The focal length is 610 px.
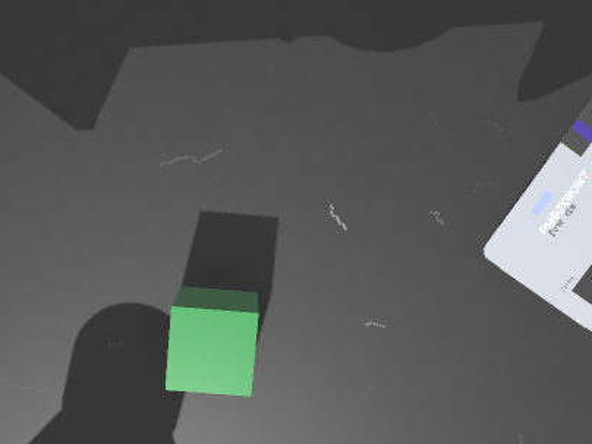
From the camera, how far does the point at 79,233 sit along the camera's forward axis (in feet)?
0.537

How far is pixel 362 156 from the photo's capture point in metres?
0.167

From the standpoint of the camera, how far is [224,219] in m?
0.166

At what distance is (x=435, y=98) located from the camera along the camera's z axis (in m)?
0.166

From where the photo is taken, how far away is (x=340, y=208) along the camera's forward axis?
0.552ft

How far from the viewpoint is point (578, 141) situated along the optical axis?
0.170m

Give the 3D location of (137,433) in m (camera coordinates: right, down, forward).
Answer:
(-0.046, 0.061, 0.172)

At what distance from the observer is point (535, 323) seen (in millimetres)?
177

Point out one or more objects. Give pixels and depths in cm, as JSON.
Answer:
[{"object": "block", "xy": [213, 342], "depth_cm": 14.8}]

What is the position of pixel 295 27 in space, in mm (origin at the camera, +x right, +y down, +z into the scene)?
(0, -52, 161)

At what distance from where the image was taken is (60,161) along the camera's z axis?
16.1 centimetres
